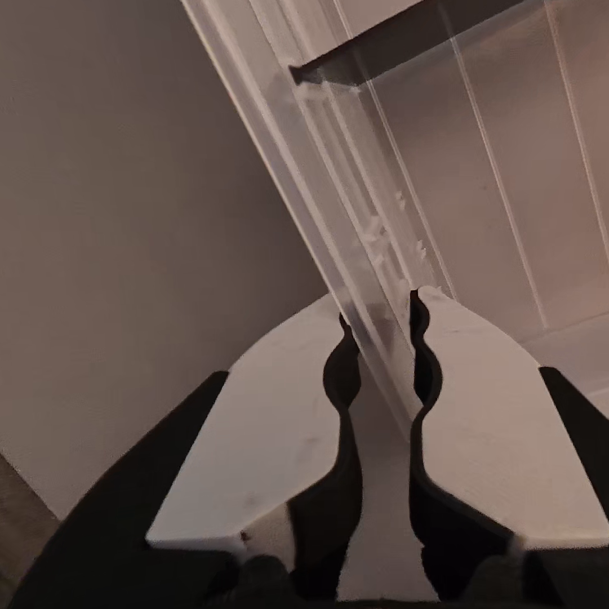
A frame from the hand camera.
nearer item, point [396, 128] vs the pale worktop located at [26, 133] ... point [396, 128]
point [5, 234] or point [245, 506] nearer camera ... point [245, 506]
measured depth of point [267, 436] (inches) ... 3
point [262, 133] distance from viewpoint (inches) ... 4
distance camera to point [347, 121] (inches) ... 6
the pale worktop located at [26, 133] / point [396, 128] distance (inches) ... 6
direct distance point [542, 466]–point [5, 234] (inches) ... 10
